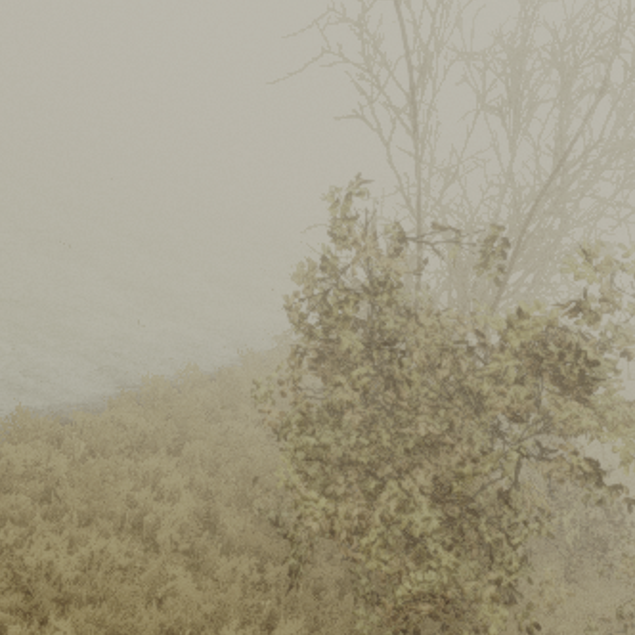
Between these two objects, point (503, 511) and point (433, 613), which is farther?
point (503, 511)

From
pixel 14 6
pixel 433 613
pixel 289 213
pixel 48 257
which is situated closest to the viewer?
pixel 433 613

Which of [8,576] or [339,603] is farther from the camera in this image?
[339,603]

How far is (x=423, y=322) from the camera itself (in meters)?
6.93

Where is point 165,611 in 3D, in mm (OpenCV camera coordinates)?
(-1814, 3467, 7550)

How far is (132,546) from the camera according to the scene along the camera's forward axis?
28.1ft

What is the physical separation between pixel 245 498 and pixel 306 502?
2850 mm

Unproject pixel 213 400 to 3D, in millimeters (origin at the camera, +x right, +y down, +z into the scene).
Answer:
(-2231, 1737, 13219)

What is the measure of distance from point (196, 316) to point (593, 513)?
1308 centimetres

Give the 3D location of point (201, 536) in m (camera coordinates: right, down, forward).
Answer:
(-1.73, 3.24, 9.39)

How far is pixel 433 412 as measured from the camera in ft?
24.3

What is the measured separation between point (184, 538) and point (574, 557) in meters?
6.81

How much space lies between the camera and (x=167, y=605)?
7.54 metres

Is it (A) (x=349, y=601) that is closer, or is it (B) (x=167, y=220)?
(A) (x=349, y=601)

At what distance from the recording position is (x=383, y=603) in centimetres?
693

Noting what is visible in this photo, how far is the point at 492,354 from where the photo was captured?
21.0 feet

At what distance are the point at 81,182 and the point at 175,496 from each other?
30.8 metres

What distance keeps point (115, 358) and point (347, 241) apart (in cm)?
936

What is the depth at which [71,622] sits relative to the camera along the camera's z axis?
6664mm

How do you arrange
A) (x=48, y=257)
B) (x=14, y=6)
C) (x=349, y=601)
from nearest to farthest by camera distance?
1. (x=349, y=601)
2. (x=48, y=257)
3. (x=14, y=6)

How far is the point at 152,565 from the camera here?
7.76m

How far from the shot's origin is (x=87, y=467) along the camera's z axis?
9.45m
